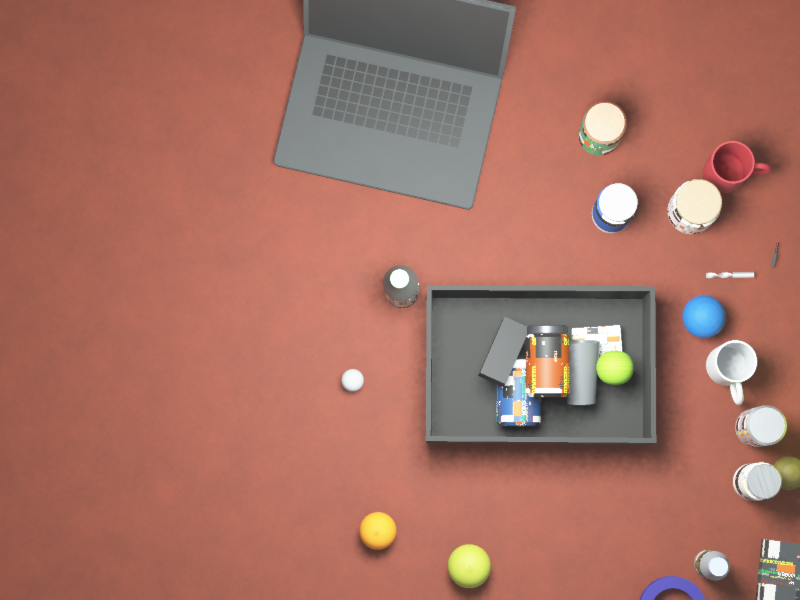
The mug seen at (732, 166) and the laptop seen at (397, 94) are 60 cm apart.
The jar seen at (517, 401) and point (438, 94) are 56 cm apart.
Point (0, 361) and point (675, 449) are 118 cm apart.
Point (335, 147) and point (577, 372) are 58 cm apart.
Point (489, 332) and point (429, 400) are 20 cm apart.
